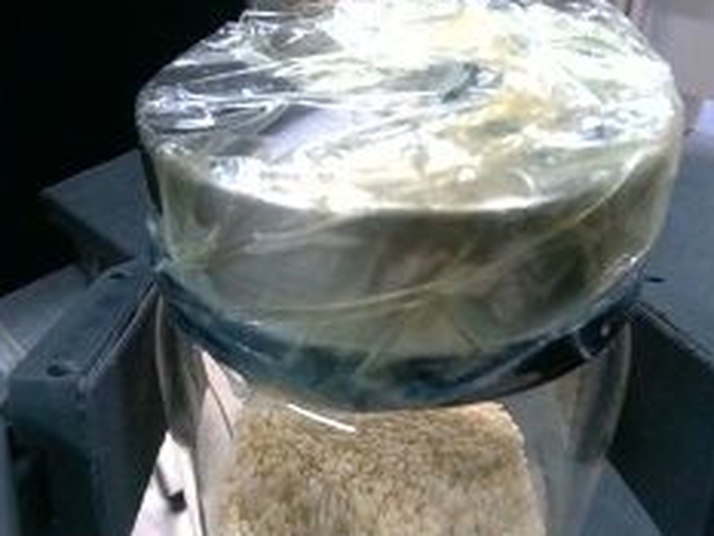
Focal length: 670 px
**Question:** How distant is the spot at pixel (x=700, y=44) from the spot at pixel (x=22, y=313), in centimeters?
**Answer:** 163.7 cm.

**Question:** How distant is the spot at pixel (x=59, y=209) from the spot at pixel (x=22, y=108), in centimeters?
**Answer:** 100.5 cm.

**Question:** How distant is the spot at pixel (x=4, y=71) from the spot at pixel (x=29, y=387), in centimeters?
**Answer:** 120.5 cm.

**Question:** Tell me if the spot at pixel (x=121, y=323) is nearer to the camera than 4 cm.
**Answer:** No.

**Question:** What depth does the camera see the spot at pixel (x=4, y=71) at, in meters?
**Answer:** 1.076 m.

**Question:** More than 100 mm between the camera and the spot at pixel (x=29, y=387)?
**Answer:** No.

